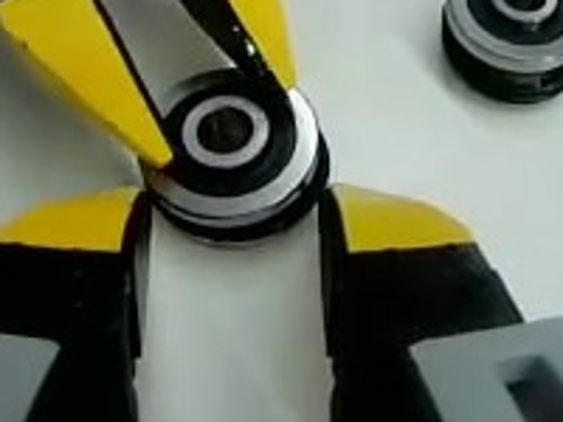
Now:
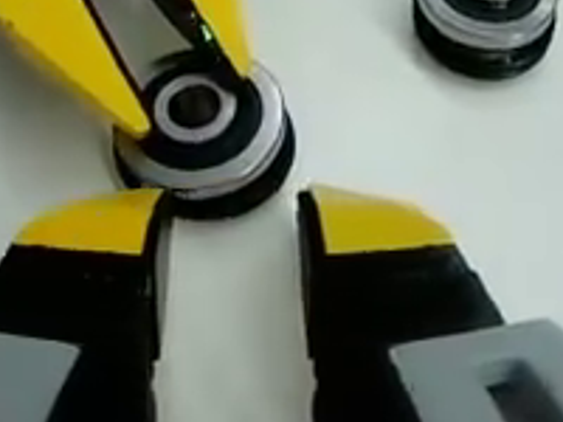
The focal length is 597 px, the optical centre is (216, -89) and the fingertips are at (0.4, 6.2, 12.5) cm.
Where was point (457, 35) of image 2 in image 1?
[488, 57]
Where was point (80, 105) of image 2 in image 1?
[95, 125]
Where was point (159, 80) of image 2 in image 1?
[187, 101]
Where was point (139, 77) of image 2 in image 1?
[161, 100]
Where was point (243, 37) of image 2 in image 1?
[288, 53]
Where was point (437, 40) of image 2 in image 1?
[468, 63]
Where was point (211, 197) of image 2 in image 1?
[242, 225]
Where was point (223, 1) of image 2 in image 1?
[269, 14]
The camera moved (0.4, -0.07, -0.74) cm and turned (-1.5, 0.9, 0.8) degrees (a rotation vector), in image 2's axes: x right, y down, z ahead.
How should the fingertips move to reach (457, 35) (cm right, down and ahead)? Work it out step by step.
In image 1: (488, 57)
Lens distortion: too large to triangulate
Depth by eye ≈ 14.4 cm
Right of the camera ≈ 6.3 cm
Down from the camera ≈ 3.2 cm
From the fingertips = (right, down, depth) − fingertips = (6.3, 3.2, 14.4) − (0.4, 6.2, 12.5) = (5.9, -3.0, 1.9) cm
Between the fingers? no
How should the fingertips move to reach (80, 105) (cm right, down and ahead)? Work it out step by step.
In image 1: (95, 125)
Lens distortion: too large to triangulate
Depth by eye ≈ 16.0 cm
Right of the camera ≈ -3.9 cm
Down from the camera ≈ 5.5 cm
From the fingertips = (right, down, depth) − fingertips = (-3.9, 5.5, 16.0) − (0.4, 6.2, 12.5) = (-4.3, -0.7, 3.5) cm
Between the fingers? no
